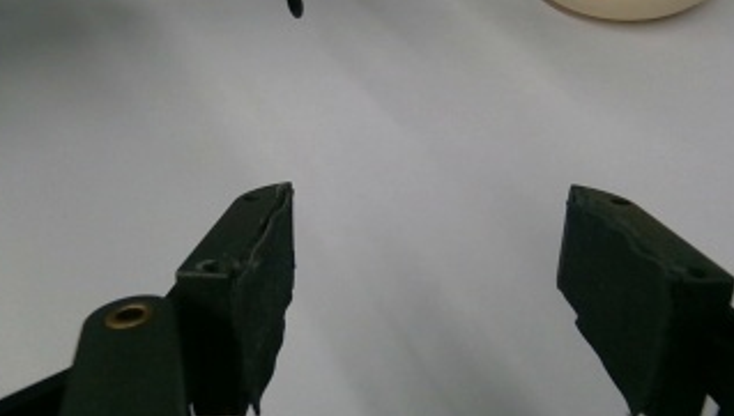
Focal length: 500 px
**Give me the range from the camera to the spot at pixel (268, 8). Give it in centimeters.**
28.6

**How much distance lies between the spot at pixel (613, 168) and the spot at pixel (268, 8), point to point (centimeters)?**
20.7

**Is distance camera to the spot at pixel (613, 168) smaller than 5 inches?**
no

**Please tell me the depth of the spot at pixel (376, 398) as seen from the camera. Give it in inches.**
6.4

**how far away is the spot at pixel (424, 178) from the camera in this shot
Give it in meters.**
0.205

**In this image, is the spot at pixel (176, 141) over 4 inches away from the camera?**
yes

